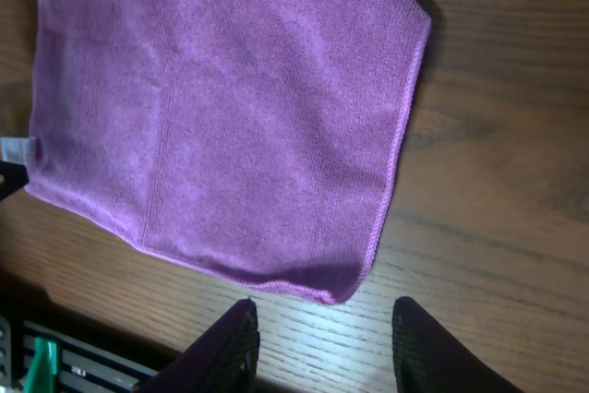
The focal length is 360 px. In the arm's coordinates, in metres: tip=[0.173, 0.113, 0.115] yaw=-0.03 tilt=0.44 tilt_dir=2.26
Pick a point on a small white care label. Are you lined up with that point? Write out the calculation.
Small white care label: pixel (16, 146)
Where the gripper would land: (383, 231)
Error right in the picture ≈ -0.284 m
Error up in the picture ≈ 0.052 m
Picture right, in the arm's axes = (cos(yaw), sin(yaw)) = (cos(-0.03), sin(-0.03)) = (1.000, -0.030)
Picture up, in the arm's axes = (-sin(yaw), cos(yaw)) = (0.030, 1.000)
Move = error right × picture right + error up × picture up = -0.284 × (1.000, -0.030) + 0.052 × (0.030, 1.000) = (-0.282, 0.061) m
Target = tip + move = (0.173, 0.113) + (-0.282, 0.061) = (-0.109, 0.174) m
Distance to move = √((-0.282)² + 0.061²) = 0.289 m
Lined up (within 0.02 m)? 0.289 ≥ 0.02, so no
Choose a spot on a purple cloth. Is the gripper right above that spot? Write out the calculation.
Purple cloth: pixel (220, 115)
Where the gripper would land: (383, 231)
Error right in the picture ≈ -0.111 m
Error up in the picture ≈ 0.073 m
Picture right, in the arm's axes = (cos(yaw), sin(yaw)) = (cos(-0.03), sin(-0.03)) = (1.000, -0.030)
Picture up, in the arm's axes = (-sin(yaw), cos(yaw)) = (0.030, 1.000)
Move = error right × picture right + error up × picture up = -0.111 × (1.000, -0.030) + 0.073 × (0.030, 1.000) = (-0.109, 0.076) m
Target = tip + move = (0.173, 0.113) + (-0.109, 0.076) = (0.064, 0.189) m
Distance to move = √((-0.109)² + 0.076²) = 0.133 m
Lined up (within 0.02 m)? 0.133 ≥ 0.02, so no
